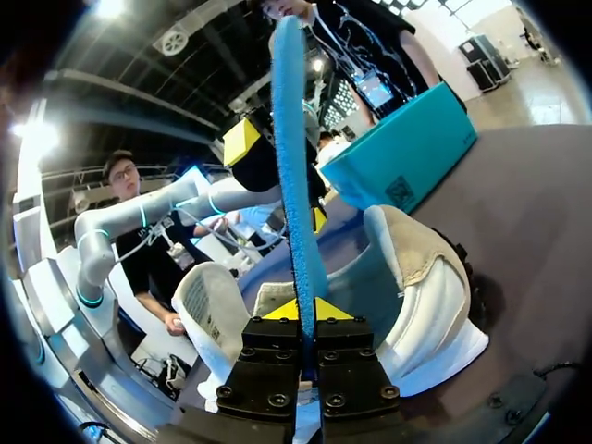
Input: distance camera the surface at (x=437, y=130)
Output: 26.3 cm
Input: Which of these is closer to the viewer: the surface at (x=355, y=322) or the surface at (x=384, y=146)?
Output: the surface at (x=355, y=322)
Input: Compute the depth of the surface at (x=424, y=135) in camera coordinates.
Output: 26.4 cm
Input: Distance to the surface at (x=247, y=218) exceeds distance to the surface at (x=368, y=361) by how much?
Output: 320.6 cm
